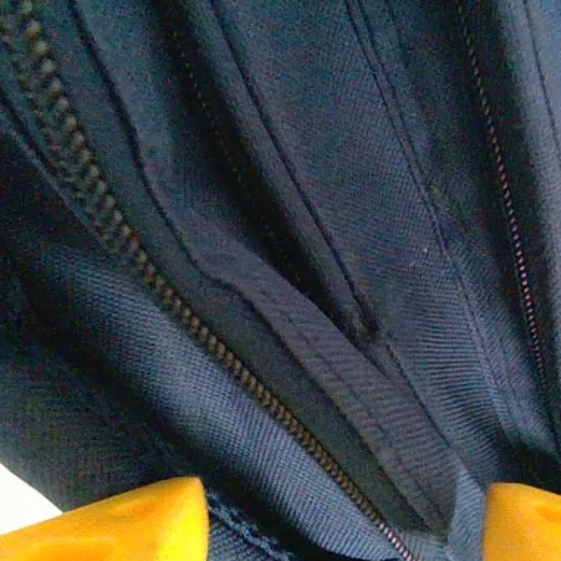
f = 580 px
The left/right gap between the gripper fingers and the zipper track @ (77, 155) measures 3.5 centimetres to the left.
